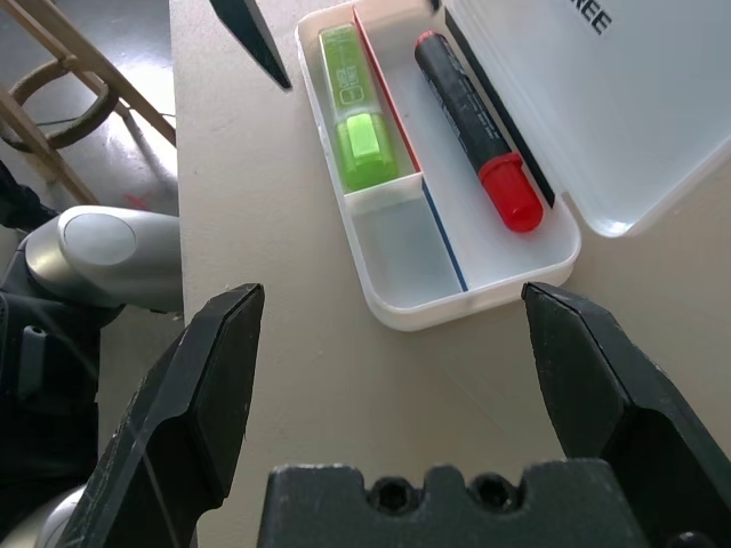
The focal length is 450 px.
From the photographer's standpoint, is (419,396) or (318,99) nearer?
(419,396)

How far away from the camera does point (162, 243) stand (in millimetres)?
414

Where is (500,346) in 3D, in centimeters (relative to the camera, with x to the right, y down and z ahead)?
(5.5, 2.7, 17.2)

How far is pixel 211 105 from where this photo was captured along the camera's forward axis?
0.868 ft

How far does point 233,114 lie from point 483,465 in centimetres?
22.2

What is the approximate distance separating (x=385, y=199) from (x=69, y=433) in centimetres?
28.2

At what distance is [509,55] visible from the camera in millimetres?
206

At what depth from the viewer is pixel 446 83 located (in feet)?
0.718

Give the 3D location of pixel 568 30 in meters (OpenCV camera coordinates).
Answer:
(0.083, -0.096, 0.173)

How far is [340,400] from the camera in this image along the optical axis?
17.2cm

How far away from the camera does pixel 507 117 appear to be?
20.3 cm

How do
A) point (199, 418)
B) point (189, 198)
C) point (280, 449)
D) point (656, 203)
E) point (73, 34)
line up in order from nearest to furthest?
point (199, 418) < point (656, 203) < point (280, 449) < point (189, 198) < point (73, 34)

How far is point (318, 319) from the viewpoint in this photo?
0.190m

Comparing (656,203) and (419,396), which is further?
(419,396)

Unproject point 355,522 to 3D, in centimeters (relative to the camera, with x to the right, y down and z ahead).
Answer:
(0.0, 3.1, 5.5)

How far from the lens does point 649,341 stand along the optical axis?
163mm

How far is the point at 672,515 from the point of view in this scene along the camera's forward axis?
7.1cm

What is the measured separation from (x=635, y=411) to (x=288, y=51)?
27.3cm

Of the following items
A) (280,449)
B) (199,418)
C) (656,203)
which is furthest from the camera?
(280,449)

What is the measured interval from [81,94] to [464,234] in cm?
165.3

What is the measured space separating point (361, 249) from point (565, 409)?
117 millimetres

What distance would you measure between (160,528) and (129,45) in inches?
69.61

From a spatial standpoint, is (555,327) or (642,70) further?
(642,70)
